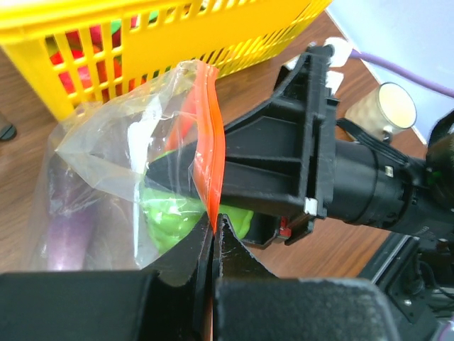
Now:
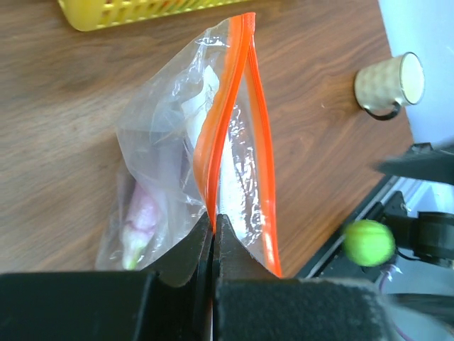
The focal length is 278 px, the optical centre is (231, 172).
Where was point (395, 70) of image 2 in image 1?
[373, 102]
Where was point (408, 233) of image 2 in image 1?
[449, 270]
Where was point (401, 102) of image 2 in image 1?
[391, 130]
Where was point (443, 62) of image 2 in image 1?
[440, 82]
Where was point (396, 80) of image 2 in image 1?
[378, 111]
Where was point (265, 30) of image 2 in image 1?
[236, 97]
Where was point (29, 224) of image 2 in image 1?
hidden
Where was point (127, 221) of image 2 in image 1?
hidden
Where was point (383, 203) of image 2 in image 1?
[416, 238]
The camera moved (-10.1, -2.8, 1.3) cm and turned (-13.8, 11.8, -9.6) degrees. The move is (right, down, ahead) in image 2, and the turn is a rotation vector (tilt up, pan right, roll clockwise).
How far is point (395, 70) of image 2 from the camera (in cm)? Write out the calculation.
Same point in image 1: (373, 102)
Lens distortion: small
Corrected for the turn = (373, 102) rotated by (13.8, -11.8, 9.6) degrees = (330, 55)
Parallax in x = 330 - 395 = -65 px
Pixels from centre = 330 - 231 = 99 px
Depth = (focal length * move right - pixels from centre * move ahead) / parallax = (278 * (-10.1) - 99 * 1.3) / (-65) = (-2807.8 - 128.7) / (-65) = -2936.5 / (-65) = 45.2 cm
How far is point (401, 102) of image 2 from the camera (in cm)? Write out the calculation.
Same point in image 1: (391, 130)
Lens distortion: small
Corrected for the turn = (391, 130) rotated by (13.8, -11.8, 9.6) degrees = (338, 88)
Parallax in x = 338 - 401 = -63 px
Pixels from centre = 338 - 231 = 107 px
Depth = (focal length * move right - pixels from centre * move ahead) / parallax = (278 * (-10.1) - 107 * 1.3) / (-63) = (-2807.8 - 139.1) / (-63) = -2946.9 / (-63) = 46.8 cm
